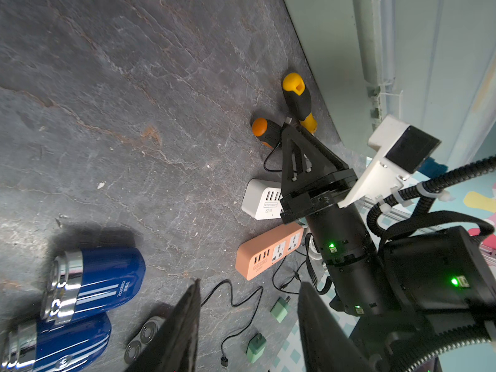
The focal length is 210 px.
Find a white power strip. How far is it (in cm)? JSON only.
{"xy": [262, 205], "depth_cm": 29.8}
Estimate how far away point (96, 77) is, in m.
0.153
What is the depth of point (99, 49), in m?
0.149
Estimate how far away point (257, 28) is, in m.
0.234
